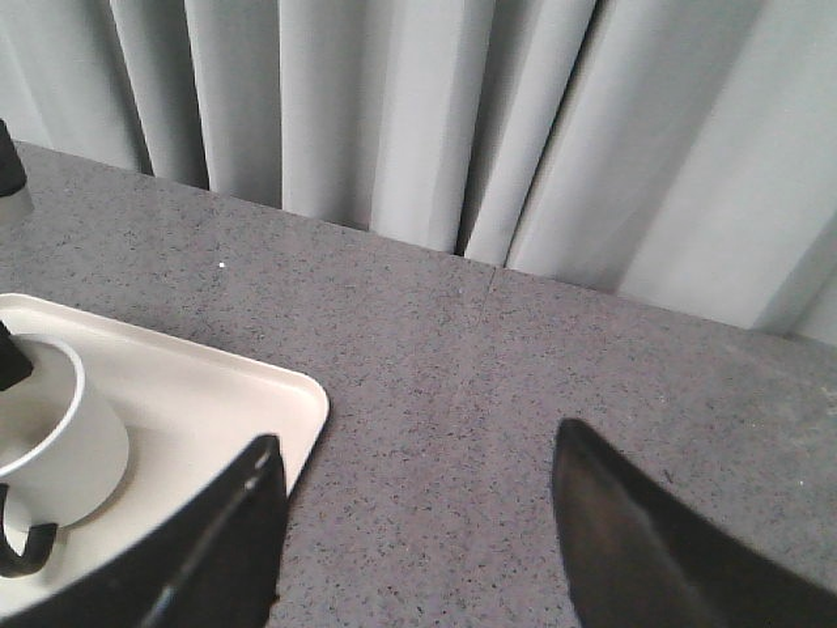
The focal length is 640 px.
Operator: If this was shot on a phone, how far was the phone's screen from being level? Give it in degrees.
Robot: approximately 46 degrees
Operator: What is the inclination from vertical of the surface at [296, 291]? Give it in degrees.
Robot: approximately 90 degrees
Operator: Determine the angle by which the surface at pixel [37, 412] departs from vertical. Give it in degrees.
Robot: approximately 2 degrees
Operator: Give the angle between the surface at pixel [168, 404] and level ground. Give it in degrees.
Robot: approximately 1 degree
